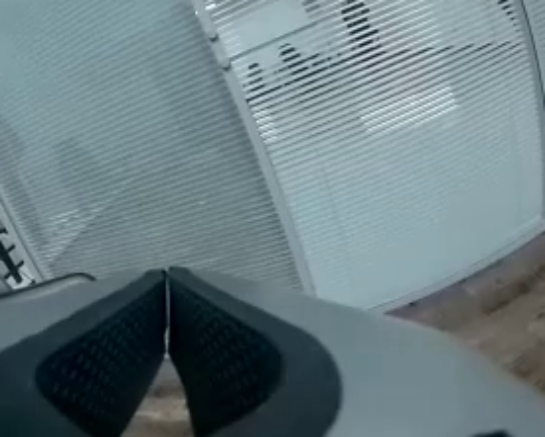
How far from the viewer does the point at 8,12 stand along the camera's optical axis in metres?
0.65

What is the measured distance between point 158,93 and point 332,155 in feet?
2.14

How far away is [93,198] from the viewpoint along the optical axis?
1.05 m

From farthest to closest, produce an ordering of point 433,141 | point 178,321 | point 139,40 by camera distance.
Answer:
point 433,141, point 139,40, point 178,321

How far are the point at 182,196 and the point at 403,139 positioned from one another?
2.745 feet

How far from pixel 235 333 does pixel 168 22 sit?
3.383 ft

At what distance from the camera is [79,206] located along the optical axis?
41.72 inches

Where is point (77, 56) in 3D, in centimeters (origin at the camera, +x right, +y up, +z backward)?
(-67.3, 56.2, -79.3)

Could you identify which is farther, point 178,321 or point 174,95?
point 174,95

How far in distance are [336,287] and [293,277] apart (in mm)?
192

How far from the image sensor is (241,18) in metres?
0.84

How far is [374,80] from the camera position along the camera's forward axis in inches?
39.01

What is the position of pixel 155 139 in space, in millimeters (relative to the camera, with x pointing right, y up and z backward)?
(-409, 272, -979)

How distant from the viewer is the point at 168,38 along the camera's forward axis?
2.717ft

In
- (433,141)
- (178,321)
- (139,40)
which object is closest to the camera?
(178,321)

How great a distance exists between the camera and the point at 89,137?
0.94 meters

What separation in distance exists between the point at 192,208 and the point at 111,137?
1.351ft

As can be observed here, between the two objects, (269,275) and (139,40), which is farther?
(269,275)

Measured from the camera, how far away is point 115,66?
0.84m

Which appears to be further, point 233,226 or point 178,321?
point 233,226

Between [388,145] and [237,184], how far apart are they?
560mm

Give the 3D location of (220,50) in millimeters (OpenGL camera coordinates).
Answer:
(-147, 547, -874)

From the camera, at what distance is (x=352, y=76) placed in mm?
975
